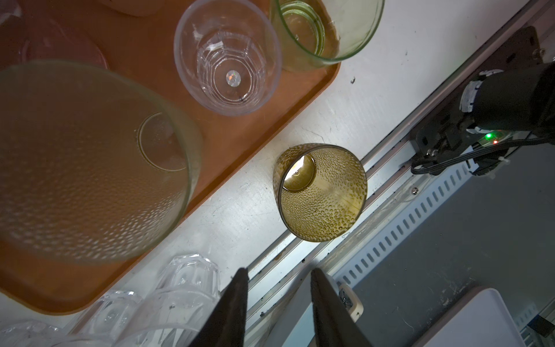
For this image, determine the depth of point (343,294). 25.2cm
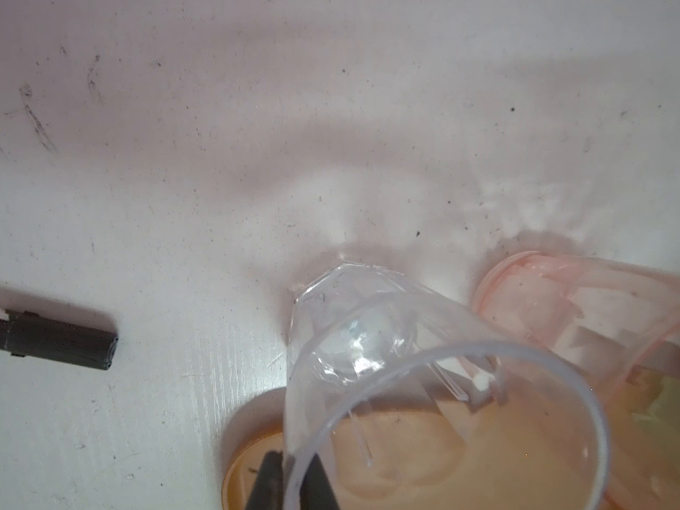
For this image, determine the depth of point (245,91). 13.7cm
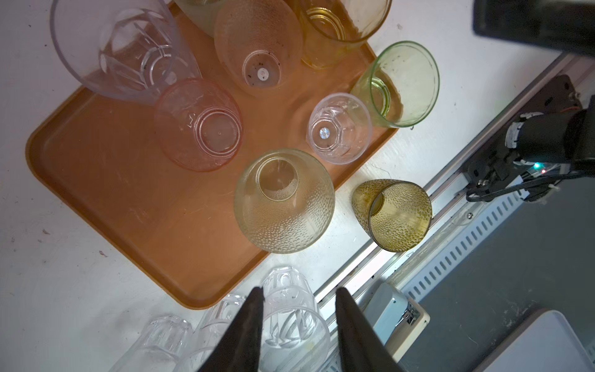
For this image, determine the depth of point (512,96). 30.6cm
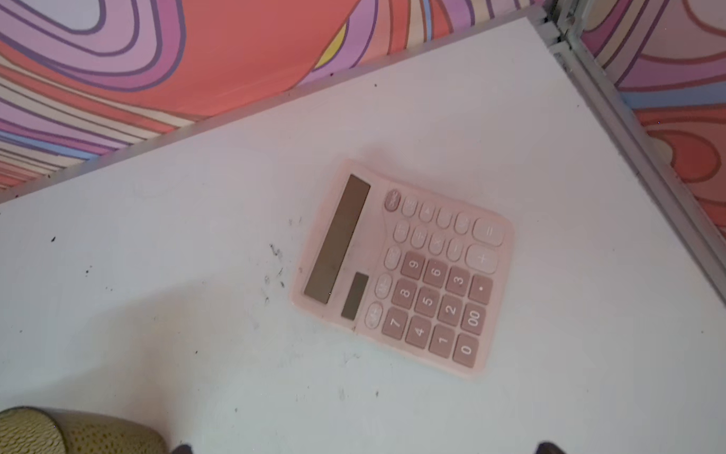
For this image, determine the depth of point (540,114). 32.9cm
